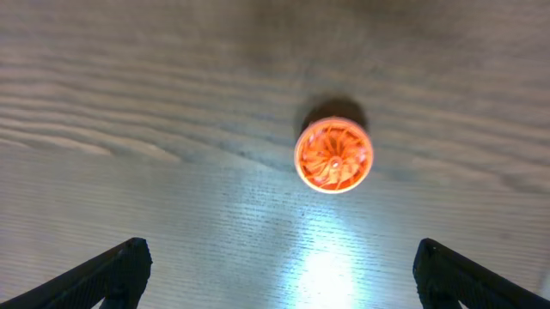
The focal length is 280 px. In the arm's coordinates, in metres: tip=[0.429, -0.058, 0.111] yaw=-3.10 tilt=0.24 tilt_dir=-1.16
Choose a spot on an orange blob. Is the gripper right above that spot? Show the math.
Orange blob: at (333, 151)
Spot straight below the gripper: (291, 161)
Error right in the image ≈ 0.029 m
Error up in the image ≈ 0.015 m
Image right, in the arm's axes = (cos(yaw), sin(yaw)) = (cos(-3.10), sin(-3.10)) = (-0.999, -0.042)
Image up, in the arm's axes = (-sin(yaw), cos(yaw)) = (0.042, -0.999)
Move = error right · image right + error up · image up = 0.029 · (-0.999, -0.042) + 0.015 · (0.042, -0.999) = (-0.028, -0.016) m
Target = tip + move = (0.429, -0.058) + (-0.028, -0.016) = (0.401, -0.074) m
Length of the move = √((-0.028)² + (-0.016)²) = 0.032 m
Lined up (within 0.02 m)? 0.032 ≥ 0.02, so no
